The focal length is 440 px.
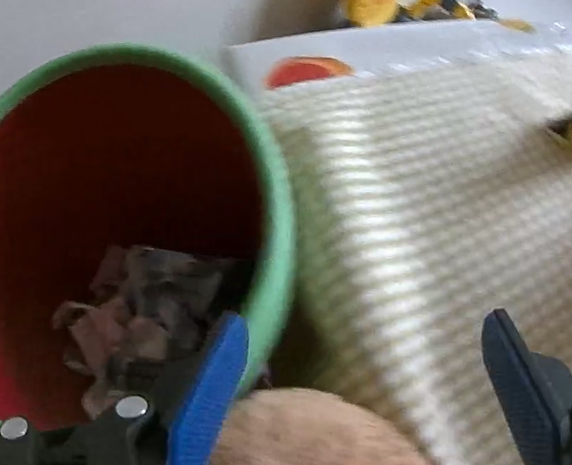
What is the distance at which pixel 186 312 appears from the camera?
0.372 m

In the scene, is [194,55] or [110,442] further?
[194,55]

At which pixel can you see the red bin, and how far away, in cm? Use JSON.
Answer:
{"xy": [107, 222], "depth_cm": 38.4}

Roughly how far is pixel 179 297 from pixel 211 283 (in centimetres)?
3.2

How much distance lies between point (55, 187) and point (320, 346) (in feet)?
0.796

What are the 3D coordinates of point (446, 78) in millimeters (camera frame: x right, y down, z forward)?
(122, -121, 309)

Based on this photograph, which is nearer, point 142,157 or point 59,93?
point 59,93

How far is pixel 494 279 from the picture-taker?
232mm

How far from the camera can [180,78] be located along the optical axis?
0.249m

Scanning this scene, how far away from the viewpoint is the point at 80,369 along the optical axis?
0.351m

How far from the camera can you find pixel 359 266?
0.705 ft

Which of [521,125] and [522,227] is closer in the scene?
[522,227]

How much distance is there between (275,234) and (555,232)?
18.5 centimetres

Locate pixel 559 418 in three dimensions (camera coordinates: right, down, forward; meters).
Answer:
(0.048, 0.035, 0.063)

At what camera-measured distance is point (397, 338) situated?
7.80 inches

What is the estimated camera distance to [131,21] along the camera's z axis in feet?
1.511

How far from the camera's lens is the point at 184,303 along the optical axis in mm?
375

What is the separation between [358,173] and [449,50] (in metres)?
0.167
